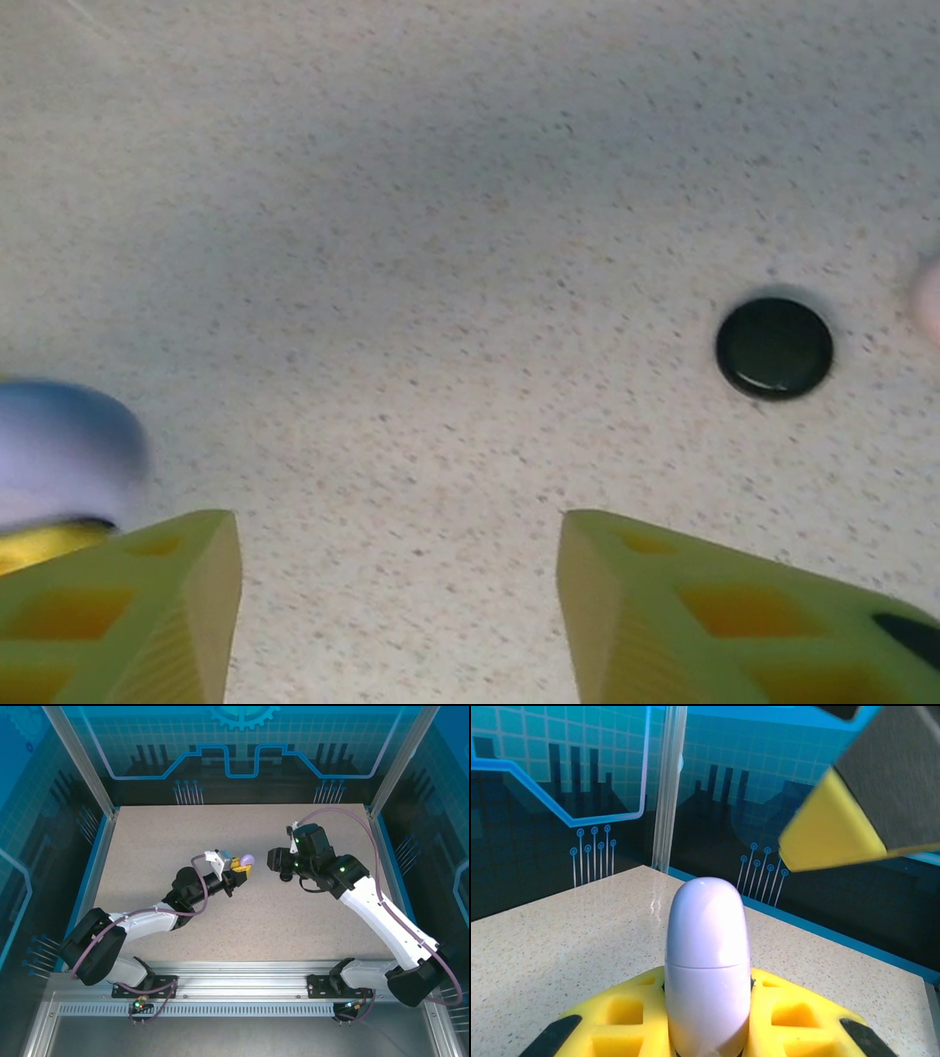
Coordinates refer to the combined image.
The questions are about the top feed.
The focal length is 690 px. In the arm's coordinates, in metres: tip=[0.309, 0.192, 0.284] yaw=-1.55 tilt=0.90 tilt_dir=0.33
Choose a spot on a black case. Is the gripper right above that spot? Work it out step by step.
Black case: pixel (772, 344)
Spot straight below the gripper: (601, 554)
Error right in the image ≈ 0.088 m
Error up in the image ≈ 0.089 m
Image right, in the arm's axes = (cos(yaw), sin(yaw)) = (cos(-1.55), sin(-1.55)) = (0.021, -1.000)
Image up, in the arm's axes = (-sin(yaw), cos(yaw)) = (1.000, 0.021)
Move = error right × image right + error up × image up = 0.088 × (0.021, -1.000) + 0.089 × (1.000, 0.021) = (0.091, -0.086) m
Goal = tip + move = (0.309, 0.192) + (0.091, -0.086) = (0.400, 0.106) m
Distance to move = √(0.091² + (-0.086)²) = 0.125 m
Lined up (within 0.02 m)? 0.125 ≥ 0.02, so no
